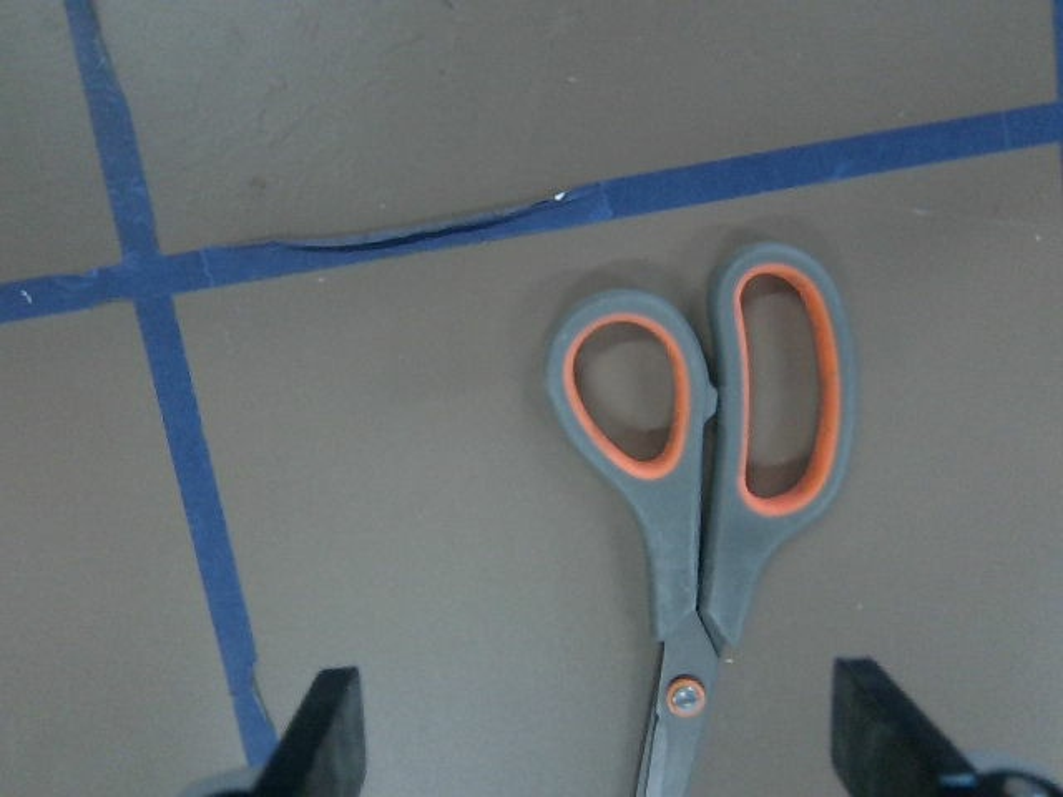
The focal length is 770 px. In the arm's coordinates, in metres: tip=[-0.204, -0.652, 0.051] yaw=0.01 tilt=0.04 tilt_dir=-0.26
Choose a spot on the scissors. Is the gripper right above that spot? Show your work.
Scissors: at (703, 572)
Spot straight below the gripper: (573, 592)
Offset right in the picture ≈ 0.033 m
Offset up in the picture ≈ 0.007 m
Picture right, in the arm's axes = (cos(yaw), sin(yaw)) = (cos(0.01), sin(0.01)) = (1.000, 0.010)
Picture up, in the arm's axes = (-sin(yaw), cos(yaw)) = (-0.010, 1.000)
Move = offset right × picture right + offset up × picture up = 0.033 × (1.000, 0.010) + 0.007 × (-0.010, 1.000) = (0.033, 0.007) m
Goal = tip + move = (-0.204, -0.652) + (0.033, 0.007) = (-0.171, -0.645) m
Length of the move = √(0.033² + 0.007²) = 0.034 m
Lined up (within 0.02 m)? 0.034 ≥ 0.02, so no
